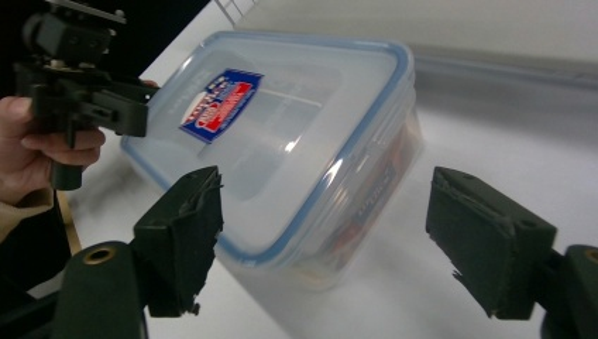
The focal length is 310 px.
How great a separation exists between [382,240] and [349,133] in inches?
2.82

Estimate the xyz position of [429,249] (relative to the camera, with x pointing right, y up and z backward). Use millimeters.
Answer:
(67, -41, -155)

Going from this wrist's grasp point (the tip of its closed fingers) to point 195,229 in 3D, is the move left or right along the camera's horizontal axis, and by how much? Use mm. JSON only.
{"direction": "left", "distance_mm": 34}

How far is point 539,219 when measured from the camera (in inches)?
2.62

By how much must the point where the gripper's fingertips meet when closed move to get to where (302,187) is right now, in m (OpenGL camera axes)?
(-0.007, -0.001, -0.015)

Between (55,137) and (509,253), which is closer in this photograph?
(509,253)

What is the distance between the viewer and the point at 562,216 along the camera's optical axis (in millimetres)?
136

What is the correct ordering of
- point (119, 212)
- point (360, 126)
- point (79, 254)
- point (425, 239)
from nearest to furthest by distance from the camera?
point (79, 254)
point (360, 126)
point (425, 239)
point (119, 212)

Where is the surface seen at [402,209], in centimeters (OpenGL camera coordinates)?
(5.9, -2.3, -17.2)

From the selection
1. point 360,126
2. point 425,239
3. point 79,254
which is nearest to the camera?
point 79,254

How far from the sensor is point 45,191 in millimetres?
302

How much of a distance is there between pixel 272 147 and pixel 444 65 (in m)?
0.141

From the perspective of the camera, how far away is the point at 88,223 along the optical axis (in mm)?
327

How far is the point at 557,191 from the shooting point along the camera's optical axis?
0.466 ft

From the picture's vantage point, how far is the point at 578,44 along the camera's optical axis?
158 millimetres

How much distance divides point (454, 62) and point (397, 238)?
0.407 feet

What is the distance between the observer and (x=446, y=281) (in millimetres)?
145

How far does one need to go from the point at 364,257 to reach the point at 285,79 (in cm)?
10.7

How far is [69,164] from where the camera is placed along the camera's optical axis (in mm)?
268

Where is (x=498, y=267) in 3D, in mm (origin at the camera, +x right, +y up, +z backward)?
(46, -22, -69)

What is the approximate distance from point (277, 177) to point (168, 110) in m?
0.123

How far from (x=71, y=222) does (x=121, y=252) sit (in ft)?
1.177

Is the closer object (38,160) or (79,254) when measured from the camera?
(79,254)

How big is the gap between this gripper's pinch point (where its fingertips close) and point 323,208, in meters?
0.013

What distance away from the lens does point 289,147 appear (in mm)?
141

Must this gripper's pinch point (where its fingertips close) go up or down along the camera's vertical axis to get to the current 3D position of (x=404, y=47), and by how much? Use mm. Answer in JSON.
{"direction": "up", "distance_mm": 62}

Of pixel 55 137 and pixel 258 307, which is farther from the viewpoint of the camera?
pixel 55 137
